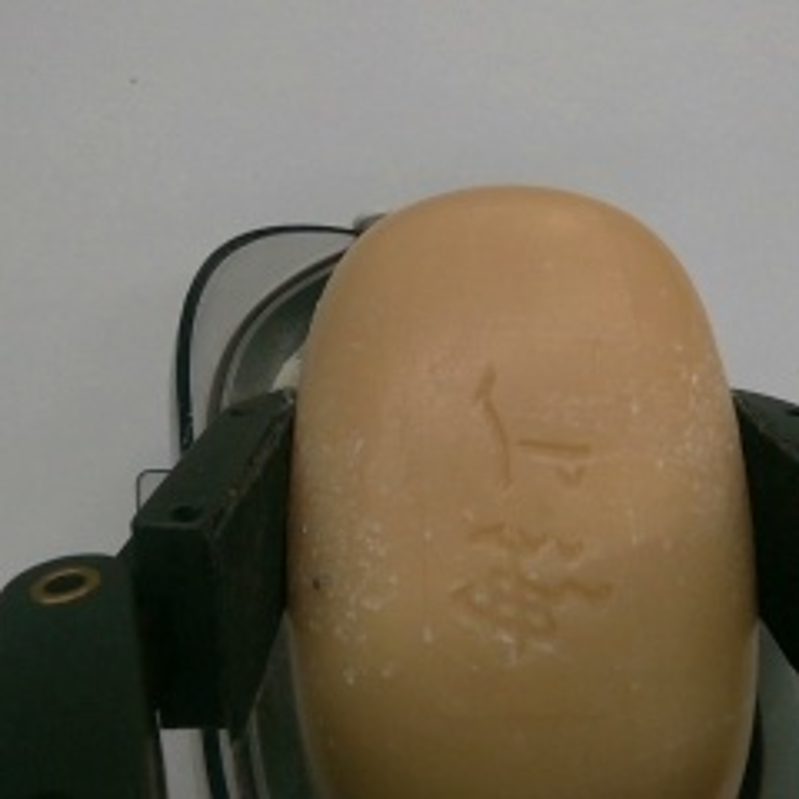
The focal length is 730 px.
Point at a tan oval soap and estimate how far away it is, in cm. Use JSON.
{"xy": [524, 597], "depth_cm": 7.1}
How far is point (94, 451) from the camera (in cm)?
17.2
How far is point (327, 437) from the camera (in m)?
0.081
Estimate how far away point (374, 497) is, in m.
0.077
